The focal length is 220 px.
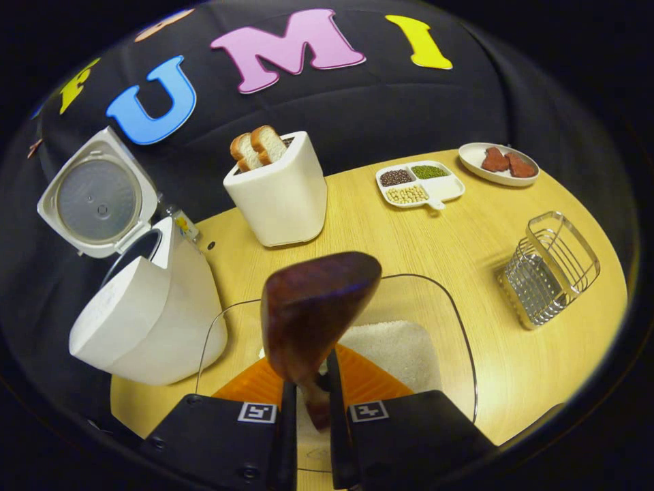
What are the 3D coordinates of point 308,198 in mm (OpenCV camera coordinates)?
(-28, -82, 334)

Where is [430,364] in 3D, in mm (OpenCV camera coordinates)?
(104, 130, 168)

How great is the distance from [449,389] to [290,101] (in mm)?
708

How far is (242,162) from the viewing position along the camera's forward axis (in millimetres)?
305

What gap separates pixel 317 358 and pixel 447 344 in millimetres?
192

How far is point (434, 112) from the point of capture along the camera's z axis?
1.621ft

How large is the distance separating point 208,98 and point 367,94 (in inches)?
17.09

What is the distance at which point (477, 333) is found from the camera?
18.8cm

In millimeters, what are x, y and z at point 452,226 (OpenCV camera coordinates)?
(202, -34, 310)

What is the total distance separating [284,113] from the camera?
1.586 ft

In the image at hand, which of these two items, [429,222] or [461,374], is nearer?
[461,374]

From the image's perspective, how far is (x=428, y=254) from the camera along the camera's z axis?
0.962 ft

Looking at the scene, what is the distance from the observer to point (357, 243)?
35.3 centimetres

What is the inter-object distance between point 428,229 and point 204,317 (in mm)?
351

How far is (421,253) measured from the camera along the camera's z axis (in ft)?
0.980

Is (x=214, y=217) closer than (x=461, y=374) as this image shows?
No

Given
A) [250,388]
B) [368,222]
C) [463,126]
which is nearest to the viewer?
[250,388]

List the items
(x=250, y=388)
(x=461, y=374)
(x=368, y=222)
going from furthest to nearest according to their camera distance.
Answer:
(x=368, y=222)
(x=461, y=374)
(x=250, y=388)

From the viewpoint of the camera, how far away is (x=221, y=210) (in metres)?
0.677

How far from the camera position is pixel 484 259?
250mm

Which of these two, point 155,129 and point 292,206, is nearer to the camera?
point 292,206

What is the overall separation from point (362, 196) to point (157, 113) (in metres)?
0.651

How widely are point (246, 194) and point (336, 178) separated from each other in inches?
11.27
